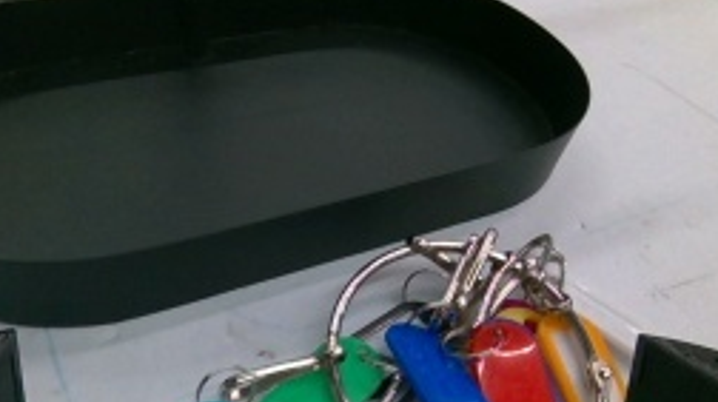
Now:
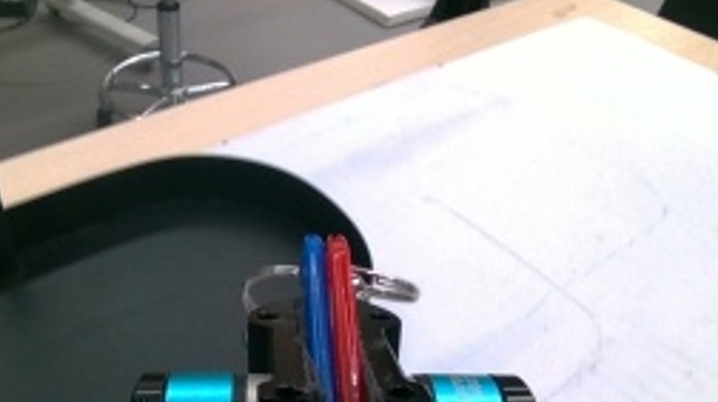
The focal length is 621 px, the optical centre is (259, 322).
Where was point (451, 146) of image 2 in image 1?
[653, 26]
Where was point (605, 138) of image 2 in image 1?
out of view
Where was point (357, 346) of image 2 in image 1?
moved
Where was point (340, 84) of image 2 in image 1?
out of view
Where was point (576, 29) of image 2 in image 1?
out of view
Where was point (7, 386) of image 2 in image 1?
[193, 143]
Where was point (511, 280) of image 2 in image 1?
out of view
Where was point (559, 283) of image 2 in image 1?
out of view
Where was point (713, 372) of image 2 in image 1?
out of view
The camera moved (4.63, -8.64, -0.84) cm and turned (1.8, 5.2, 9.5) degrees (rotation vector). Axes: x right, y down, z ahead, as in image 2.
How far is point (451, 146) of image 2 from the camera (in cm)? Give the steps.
In image 1: (653, 26)
Lens distortion: small
With the camera's turn undone = (653, 26) rotated by (-1.8, -5.2, -9.5) degrees = (525, 10)
Parallax in y = 10 - 146 = -136 px
Pixels from centre = 10 - 322 = -312 px
Depth = (focal length * move down - pixels from centre * move ahead) / parallax = (621 * (-8.64) - (-312) * (-0.84)) / (-136) = (-5365.44 - 262.08) / (-136) = -5627.52 / (-136) = 41.4 cm
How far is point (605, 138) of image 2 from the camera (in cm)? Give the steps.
In image 1: out of view, so can't triangulate
Estimated depth ~ 42.4 cm
